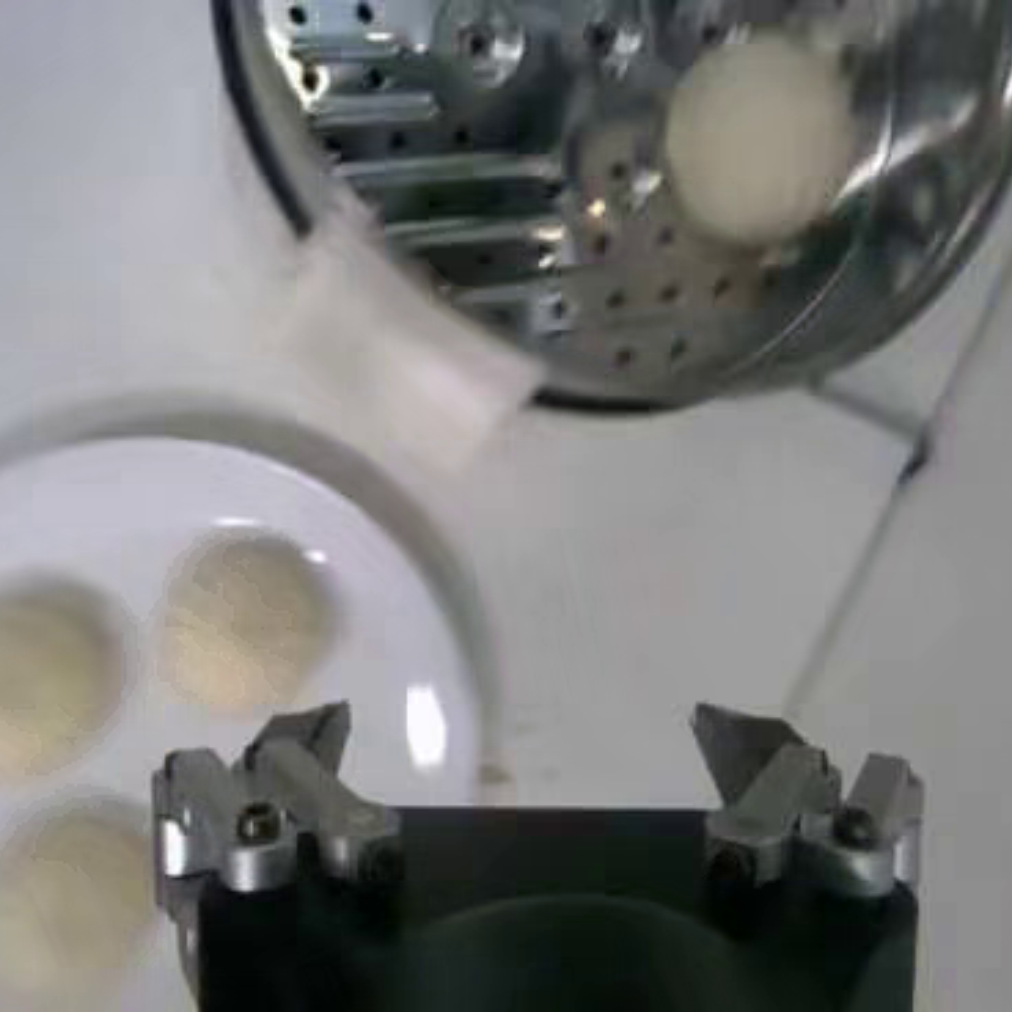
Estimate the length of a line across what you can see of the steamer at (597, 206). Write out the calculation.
Real size ≈ 25.1 cm
Opposite edges: (281, 206), (999, 206)
Apparent size = 999 − 281 = 718 px
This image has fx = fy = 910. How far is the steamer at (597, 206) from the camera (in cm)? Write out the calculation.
Distance = focal length × real size ÷ apparent size = 910 × 25.1 ÷ 718 = 31.8 cm
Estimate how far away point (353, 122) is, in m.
0.320
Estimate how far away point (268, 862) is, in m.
0.142
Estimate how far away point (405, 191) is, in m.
0.325
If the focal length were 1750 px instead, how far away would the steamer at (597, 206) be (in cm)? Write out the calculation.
Distance = focal length × real size ÷ apparent size = 1750 × 25.1 ÷ 718 = 61.2 cm
